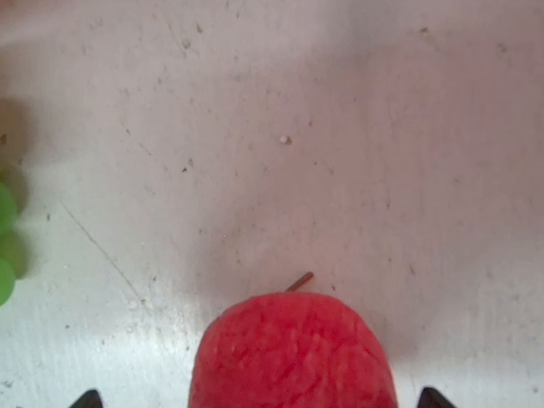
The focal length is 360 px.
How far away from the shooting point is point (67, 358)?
0.451 ft

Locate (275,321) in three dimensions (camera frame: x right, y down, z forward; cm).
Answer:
(0.1, 2.7, 9.1)

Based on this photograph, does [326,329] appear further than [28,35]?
No

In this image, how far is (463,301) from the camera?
0.12 m

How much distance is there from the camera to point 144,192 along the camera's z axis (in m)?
0.12

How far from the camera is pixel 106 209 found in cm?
12.6

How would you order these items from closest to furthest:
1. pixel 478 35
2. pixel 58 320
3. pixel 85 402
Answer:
1. pixel 85 402
2. pixel 478 35
3. pixel 58 320

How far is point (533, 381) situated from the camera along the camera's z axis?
123mm

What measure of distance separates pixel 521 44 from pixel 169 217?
12.0 cm

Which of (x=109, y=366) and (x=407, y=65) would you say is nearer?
(x=407, y=65)

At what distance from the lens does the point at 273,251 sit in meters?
0.12

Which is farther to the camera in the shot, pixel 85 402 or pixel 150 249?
pixel 150 249

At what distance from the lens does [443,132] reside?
0.371 feet

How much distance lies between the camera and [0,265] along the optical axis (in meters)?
0.12

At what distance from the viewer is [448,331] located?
0.404ft

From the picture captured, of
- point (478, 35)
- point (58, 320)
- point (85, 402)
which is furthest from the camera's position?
point (58, 320)

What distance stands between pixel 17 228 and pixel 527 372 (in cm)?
18.2

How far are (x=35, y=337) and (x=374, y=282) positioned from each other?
5.02 inches

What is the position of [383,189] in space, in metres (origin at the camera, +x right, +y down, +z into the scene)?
(0.036, -0.004, 0.117)

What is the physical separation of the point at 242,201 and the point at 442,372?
87 mm

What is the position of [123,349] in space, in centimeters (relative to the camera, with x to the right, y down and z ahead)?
(-5.6, 5.1, 13.5)

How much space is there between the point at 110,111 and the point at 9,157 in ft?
0.13

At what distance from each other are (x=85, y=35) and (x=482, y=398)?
0.17 meters
